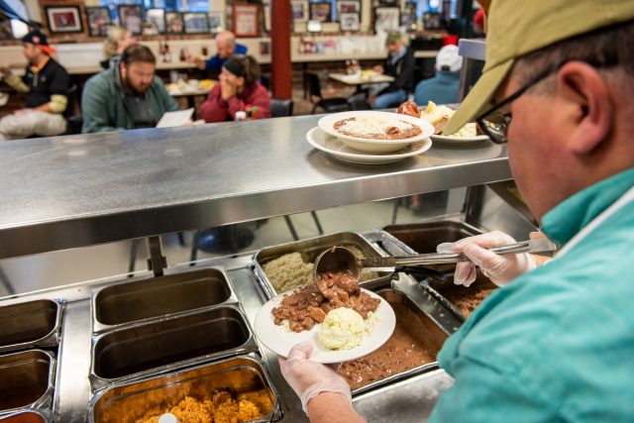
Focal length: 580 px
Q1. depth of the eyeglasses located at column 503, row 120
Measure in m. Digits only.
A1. 0.607

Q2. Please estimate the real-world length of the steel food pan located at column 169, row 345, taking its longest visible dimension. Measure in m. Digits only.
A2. 0.270

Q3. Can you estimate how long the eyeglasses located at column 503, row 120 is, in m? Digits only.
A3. 0.162

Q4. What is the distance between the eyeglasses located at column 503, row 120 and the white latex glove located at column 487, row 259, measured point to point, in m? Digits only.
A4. 0.340

